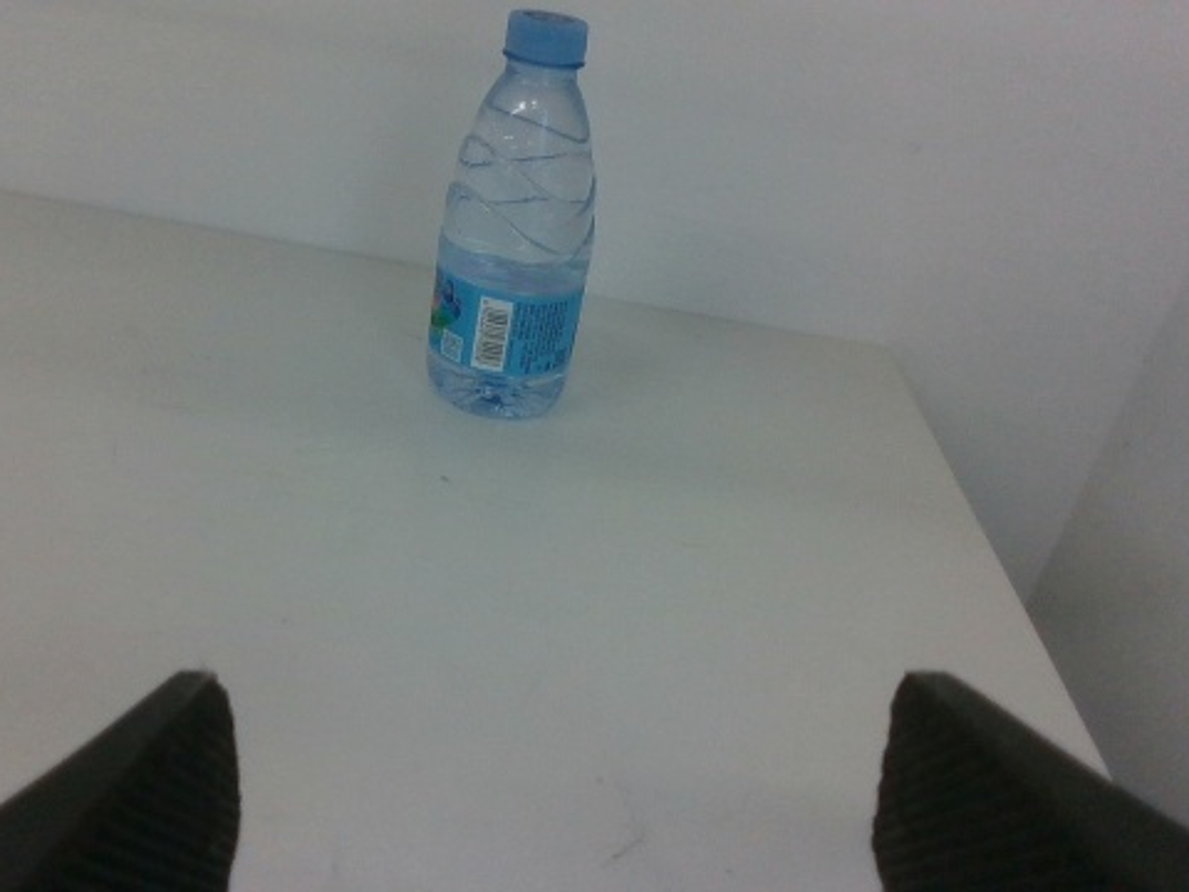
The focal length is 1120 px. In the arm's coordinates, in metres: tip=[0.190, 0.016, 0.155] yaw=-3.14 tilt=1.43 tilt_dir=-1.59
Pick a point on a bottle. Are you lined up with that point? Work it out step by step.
Bottle: pixel (516, 239)
Where the gripper would land, going straight down: below the image
Offset right in the image: about 0.005 m
Offset up in the image: about 0.348 m
Image right, in the arm's axes = (cos(yaw), sin(yaw)) = (cos(-3.14), sin(-3.14)) = (-1.000, -0.002)
Image up, in the arm's axes = (-sin(yaw), cos(yaw)) = (0.002, -1.000)
Move = offset right * image right + offset up * image up = 0.005 * (-1.000, -0.002) + 0.348 * (0.002, -1.000) = (-0.004, -0.348) m
Goal = tip + move = (0.190, 0.016) + (-0.004, -0.348) = (0.186, -0.332) m
Distance to move = sqrt((-0.004)^2 + (-0.348)^2) = 0.348 m
Lined up (within 0.02 m)? 0.348 >= 0.02, so no
